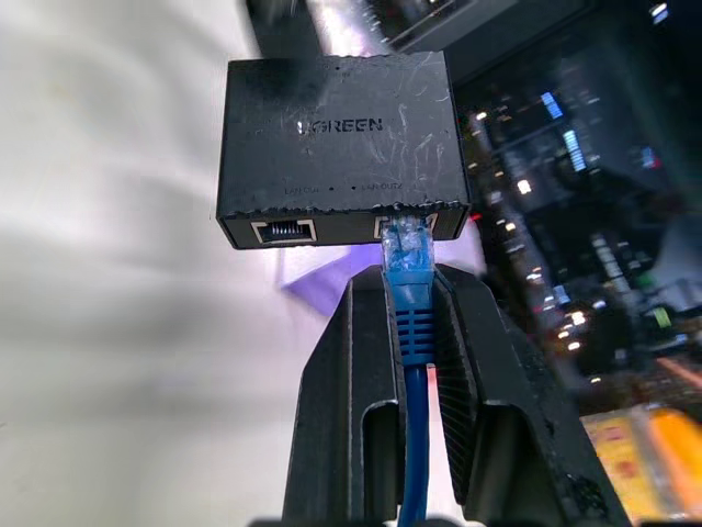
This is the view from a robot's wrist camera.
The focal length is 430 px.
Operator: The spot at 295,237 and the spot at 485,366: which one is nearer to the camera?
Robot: The spot at 485,366 is in front.
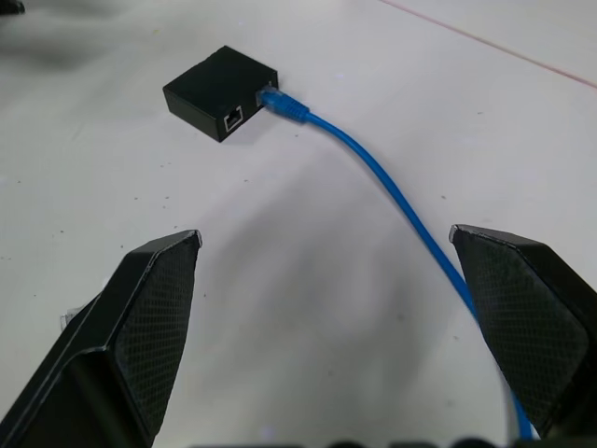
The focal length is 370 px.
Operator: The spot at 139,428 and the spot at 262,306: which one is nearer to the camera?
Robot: The spot at 139,428 is in front.
